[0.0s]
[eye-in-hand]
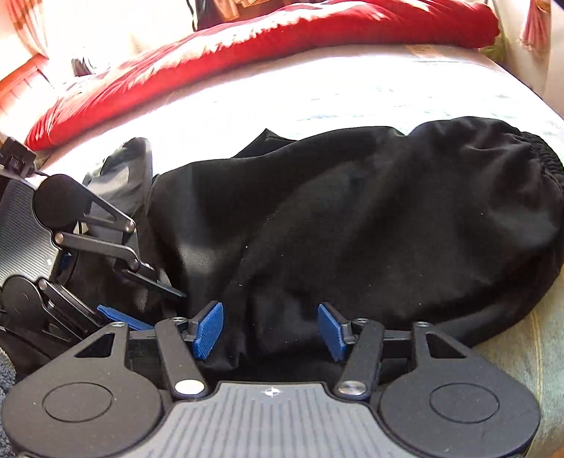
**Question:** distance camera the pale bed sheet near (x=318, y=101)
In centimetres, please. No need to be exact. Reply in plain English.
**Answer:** 40 centimeters from the camera.

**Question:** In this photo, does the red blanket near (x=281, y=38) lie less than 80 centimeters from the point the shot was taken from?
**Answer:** yes

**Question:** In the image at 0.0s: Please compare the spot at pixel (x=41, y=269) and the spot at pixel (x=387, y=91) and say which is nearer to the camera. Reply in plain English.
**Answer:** The spot at pixel (x=41, y=269) is closest.

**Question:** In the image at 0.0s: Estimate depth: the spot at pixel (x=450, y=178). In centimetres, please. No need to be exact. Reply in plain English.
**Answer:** Depth: 21 centimeters.

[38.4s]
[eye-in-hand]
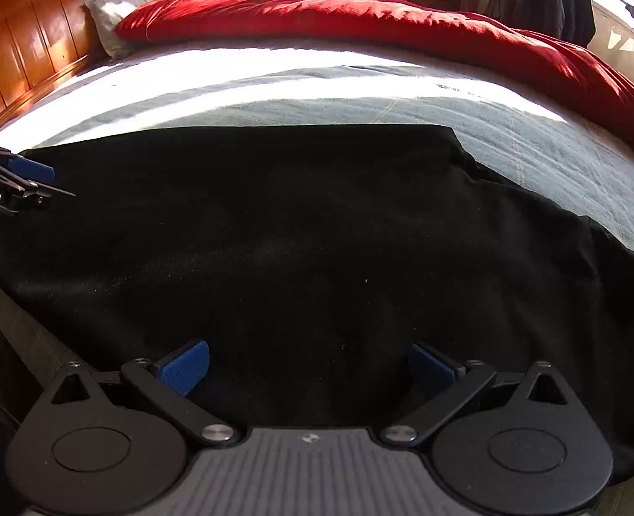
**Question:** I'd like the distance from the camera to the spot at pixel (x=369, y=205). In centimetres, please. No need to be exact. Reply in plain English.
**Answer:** The camera is 21 centimeters from the spot at pixel (x=369, y=205).

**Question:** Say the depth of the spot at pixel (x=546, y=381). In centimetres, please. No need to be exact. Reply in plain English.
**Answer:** About 7 centimeters.

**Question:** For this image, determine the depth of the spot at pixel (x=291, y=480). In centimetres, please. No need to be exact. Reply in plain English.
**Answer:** Looks like 4 centimeters.

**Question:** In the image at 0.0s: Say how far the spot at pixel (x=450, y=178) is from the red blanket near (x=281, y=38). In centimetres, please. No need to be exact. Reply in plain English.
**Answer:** Best guess: 59 centimeters.

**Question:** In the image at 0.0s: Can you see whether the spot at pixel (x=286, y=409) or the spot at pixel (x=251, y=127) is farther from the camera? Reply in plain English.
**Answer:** I think the spot at pixel (x=251, y=127).

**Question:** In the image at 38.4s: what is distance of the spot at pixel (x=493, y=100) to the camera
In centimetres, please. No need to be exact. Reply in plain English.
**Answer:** That's 39 centimeters.

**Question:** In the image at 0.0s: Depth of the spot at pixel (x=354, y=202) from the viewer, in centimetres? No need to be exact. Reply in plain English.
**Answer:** Maybe 21 centimeters.

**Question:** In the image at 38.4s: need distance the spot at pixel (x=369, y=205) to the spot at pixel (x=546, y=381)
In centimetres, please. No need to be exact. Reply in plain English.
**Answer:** Somewhere around 16 centimeters.

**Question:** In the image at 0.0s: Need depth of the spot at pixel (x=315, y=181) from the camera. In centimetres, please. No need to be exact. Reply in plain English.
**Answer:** About 21 centimeters from the camera.

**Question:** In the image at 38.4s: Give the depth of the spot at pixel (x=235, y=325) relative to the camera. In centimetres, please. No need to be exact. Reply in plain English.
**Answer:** Approximately 16 centimeters.

